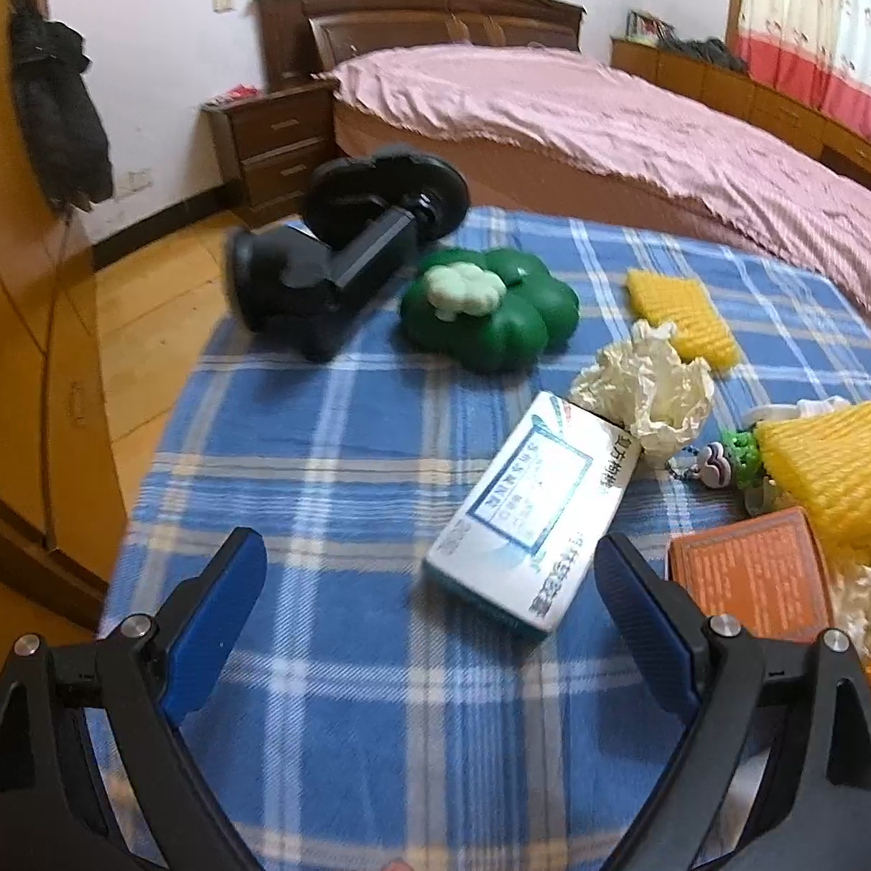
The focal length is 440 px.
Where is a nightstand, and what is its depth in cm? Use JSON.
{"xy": [271, 140], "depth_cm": 127.8}
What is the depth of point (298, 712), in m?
0.122
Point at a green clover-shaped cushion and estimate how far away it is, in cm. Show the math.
Pixel: (538, 314)
Edges: (400, 310), (578, 310)
Size in pixels = 578 - 400 = 178 px
Actual size ≈ 9.4 cm
Depth = focal length * actual size / size in pixels = 440 * 9.4 / 178 = 23.2 cm
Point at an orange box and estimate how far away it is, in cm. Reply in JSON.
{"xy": [757, 571], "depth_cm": 9.5}
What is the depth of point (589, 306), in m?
0.255
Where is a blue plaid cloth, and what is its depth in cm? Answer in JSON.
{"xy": [374, 720], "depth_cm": 12.1}
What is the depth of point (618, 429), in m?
0.166
